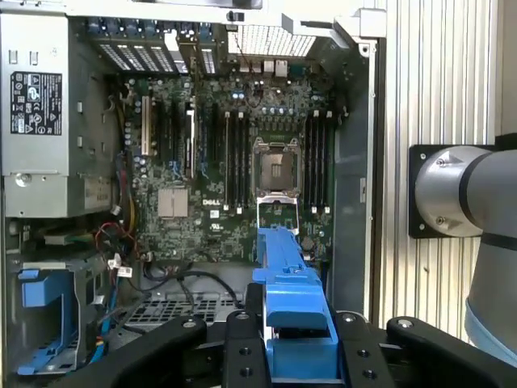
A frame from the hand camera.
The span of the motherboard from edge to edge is 30.8 cm.
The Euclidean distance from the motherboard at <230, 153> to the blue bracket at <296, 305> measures 40.5 cm.
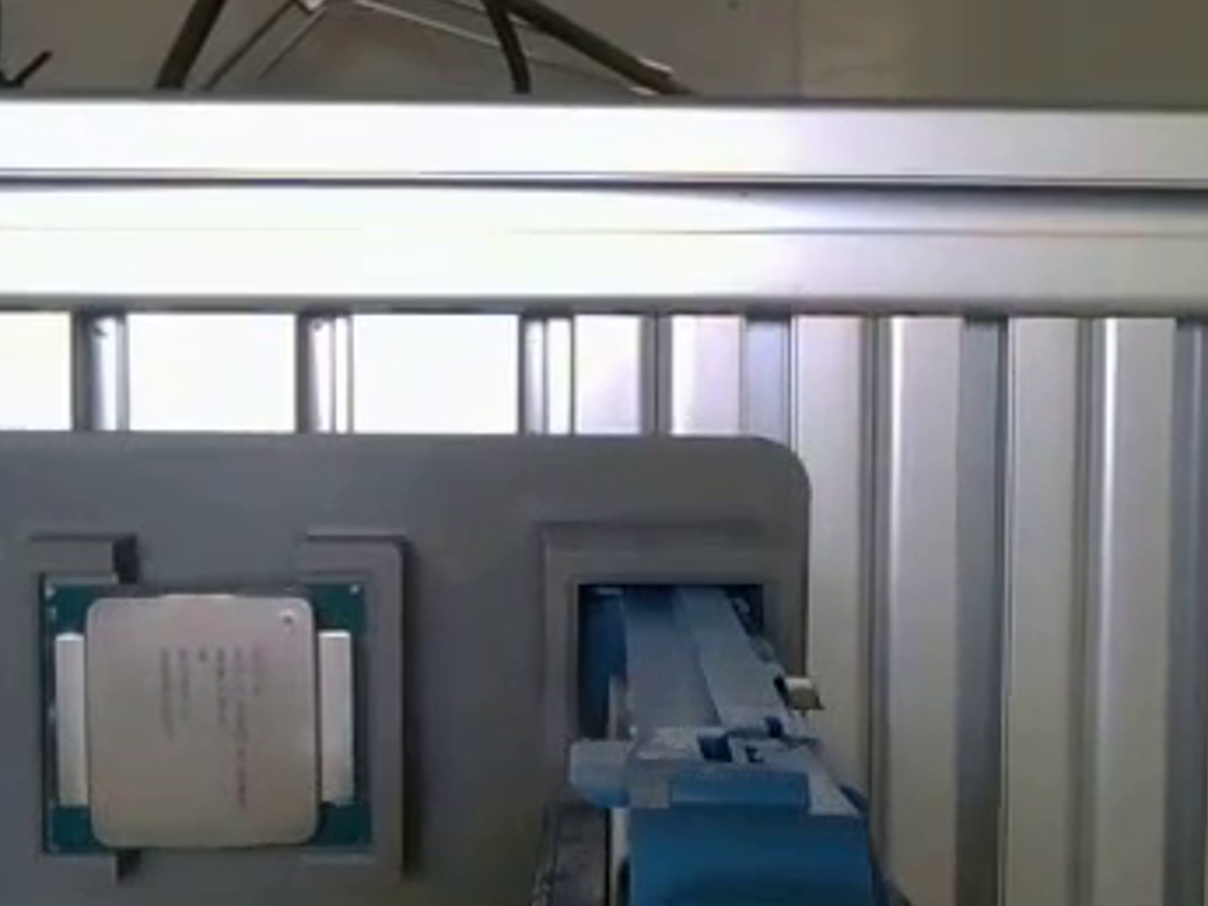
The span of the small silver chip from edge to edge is 3.8 cm.
